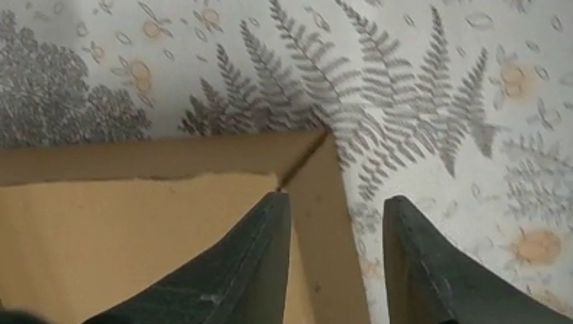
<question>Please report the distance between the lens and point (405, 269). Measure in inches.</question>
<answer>4.0</answer>
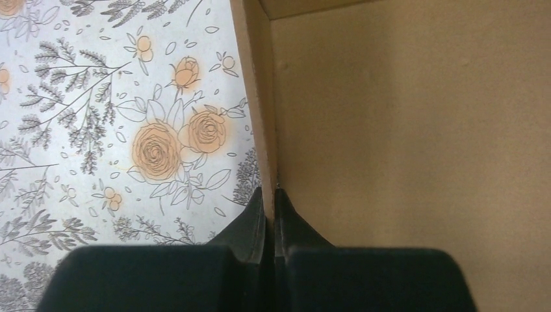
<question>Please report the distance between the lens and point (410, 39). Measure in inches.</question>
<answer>5.2</answer>
